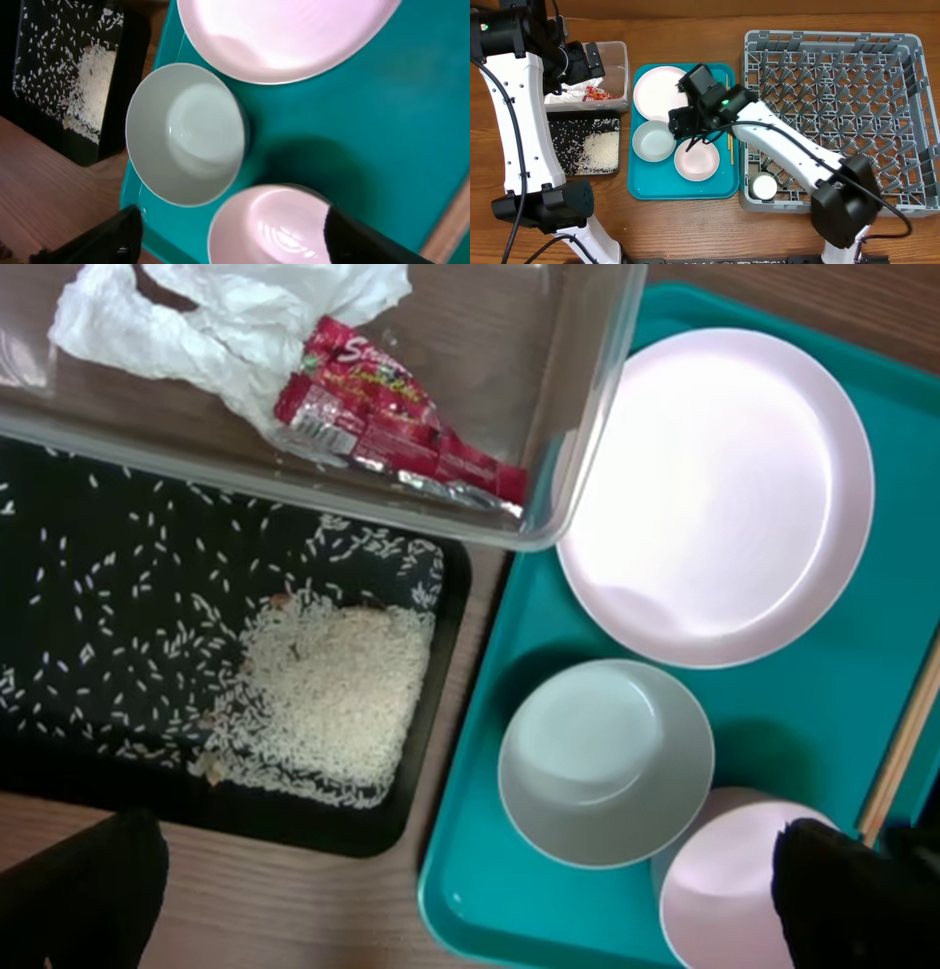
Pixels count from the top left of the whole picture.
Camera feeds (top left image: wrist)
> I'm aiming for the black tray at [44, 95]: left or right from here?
left
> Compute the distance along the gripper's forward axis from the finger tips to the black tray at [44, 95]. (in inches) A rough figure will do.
10 inches
